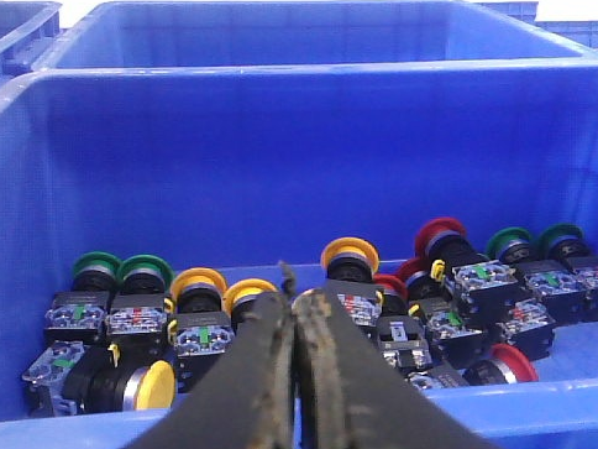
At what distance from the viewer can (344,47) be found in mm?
694

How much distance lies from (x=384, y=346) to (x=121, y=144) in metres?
0.22

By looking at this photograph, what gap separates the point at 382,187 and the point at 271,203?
8.6 cm

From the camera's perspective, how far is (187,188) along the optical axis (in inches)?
17.43

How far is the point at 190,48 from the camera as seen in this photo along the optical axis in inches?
26.69

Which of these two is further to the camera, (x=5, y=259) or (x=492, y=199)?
(x=492, y=199)

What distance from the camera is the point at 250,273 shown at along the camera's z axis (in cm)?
47.5

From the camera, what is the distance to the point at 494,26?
62.5 centimetres

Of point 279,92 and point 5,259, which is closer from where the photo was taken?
point 5,259

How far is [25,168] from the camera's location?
1.208 ft

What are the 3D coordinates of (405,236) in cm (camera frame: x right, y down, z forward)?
(8.6, 1.0, 48.9)

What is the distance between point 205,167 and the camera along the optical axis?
0.44 meters

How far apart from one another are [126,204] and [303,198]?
0.13 meters

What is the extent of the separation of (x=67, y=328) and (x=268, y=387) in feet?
1.07

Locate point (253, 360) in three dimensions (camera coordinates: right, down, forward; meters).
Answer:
(-0.006, 0.019, 0.086)

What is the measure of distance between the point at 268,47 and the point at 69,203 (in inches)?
13.52

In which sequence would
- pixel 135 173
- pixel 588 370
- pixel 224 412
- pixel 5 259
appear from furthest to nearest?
pixel 135 173
pixel 588 370
pixel 5 259
pixel 224 412

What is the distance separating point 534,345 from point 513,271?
6.6cm

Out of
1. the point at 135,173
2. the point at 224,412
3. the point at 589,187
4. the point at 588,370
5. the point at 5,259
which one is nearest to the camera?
the point at 224,412

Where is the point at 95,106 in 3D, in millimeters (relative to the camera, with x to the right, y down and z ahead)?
(-137, -79, 406)

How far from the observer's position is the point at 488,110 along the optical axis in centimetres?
44.7

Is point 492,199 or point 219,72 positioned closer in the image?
point 219,72

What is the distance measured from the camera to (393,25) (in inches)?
27.14
